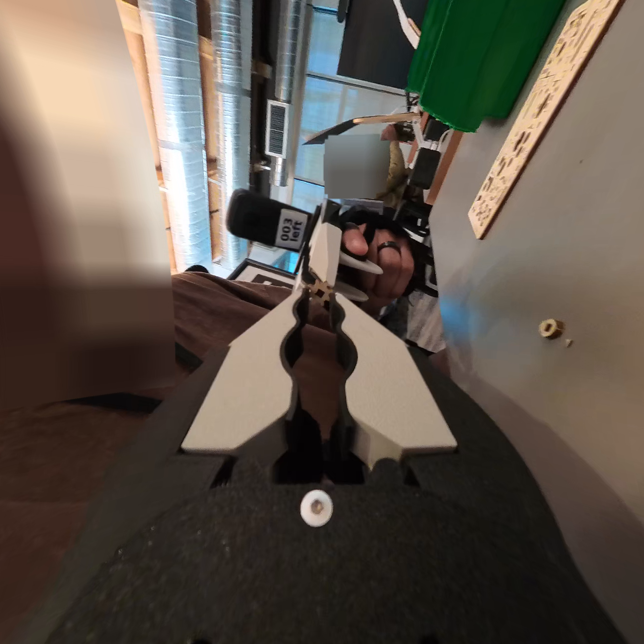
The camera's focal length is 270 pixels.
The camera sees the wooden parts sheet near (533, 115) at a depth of 0.233 m.
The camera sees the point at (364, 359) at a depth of 0.089 m.
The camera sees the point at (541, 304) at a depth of 0.145 m.
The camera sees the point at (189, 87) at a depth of 2.446 m.
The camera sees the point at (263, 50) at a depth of 3.792 m.
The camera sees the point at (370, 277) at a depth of 0.255 m.
